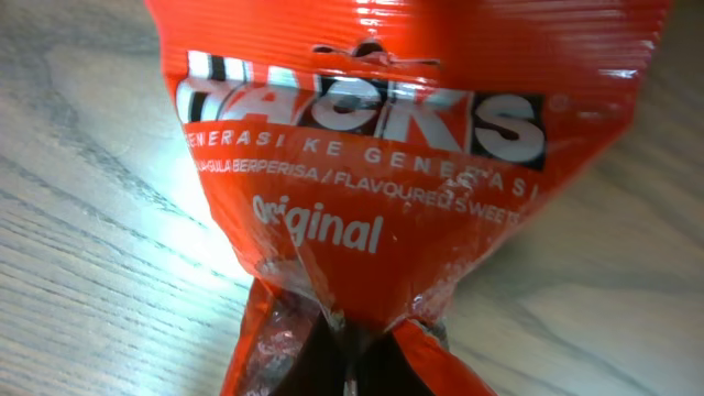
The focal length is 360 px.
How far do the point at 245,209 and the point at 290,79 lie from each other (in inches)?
1.85

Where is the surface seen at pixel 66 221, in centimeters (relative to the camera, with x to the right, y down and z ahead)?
(-10.6, 1.0, 13.3)

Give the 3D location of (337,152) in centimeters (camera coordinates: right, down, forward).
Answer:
(-0.3, -1.2, 9.5)

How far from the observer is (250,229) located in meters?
0.09

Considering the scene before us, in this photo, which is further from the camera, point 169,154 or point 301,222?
point 169,154

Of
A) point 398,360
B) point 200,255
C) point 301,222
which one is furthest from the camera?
point 200,255

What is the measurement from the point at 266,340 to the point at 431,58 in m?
0.10

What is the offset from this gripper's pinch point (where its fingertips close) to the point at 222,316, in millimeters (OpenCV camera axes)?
(-52, 15, 53)

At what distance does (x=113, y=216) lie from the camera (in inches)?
5.23

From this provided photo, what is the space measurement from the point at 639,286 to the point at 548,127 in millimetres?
84

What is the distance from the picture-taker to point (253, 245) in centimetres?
9.4

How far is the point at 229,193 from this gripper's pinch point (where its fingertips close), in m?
0.05

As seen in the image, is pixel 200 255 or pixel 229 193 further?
pixel 200 255

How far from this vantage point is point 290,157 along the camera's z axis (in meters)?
0.10

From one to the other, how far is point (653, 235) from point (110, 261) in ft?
0.70

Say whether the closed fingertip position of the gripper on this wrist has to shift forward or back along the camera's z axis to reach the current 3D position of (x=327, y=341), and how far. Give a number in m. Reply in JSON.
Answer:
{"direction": "back", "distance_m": 0.023}

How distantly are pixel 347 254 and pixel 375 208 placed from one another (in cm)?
1.3

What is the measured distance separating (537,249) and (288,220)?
0.339 ft

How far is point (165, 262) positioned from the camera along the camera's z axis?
0.14m

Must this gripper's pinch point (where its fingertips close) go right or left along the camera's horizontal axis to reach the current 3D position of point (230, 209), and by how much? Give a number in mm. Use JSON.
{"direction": "left", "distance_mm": 32}

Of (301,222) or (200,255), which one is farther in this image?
(200,255)

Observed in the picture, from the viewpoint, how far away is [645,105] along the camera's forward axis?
0.12 meters

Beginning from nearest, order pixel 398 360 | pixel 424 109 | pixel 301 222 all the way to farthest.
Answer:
pixel 398 360, pixel 301 222, pixel 424 109

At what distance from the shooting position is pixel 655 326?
15.3cm

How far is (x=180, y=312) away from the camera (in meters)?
0.15

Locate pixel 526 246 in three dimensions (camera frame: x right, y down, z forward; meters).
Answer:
(0.070, 0.020, 0.140)

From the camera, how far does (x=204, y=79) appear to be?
0.371ft
